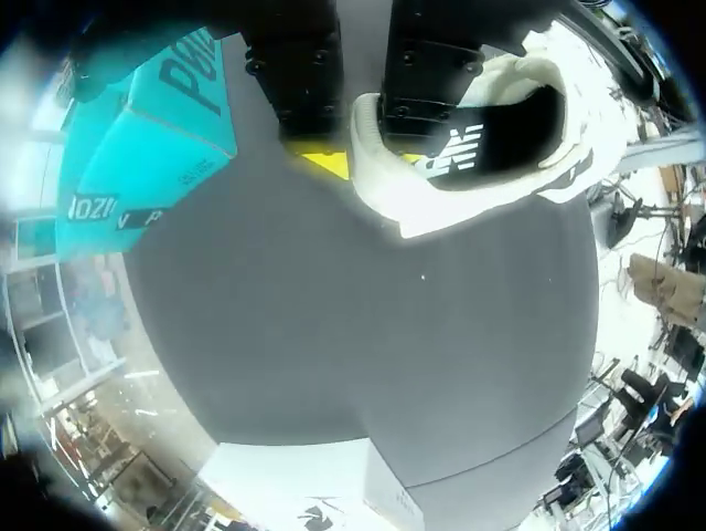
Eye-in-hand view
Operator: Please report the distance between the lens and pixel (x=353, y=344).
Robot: It's about 9.1 inches away.
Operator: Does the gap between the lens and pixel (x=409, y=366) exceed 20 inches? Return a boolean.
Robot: False
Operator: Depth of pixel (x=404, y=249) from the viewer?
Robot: 8.6 inches.
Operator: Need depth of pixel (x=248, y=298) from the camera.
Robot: It's roughly 9.2 inches from the lens.
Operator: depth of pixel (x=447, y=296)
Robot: 8.7 inches from the camera.
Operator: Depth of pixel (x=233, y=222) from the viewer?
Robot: 8.9 inches from the camera.
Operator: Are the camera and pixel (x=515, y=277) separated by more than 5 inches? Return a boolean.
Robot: True
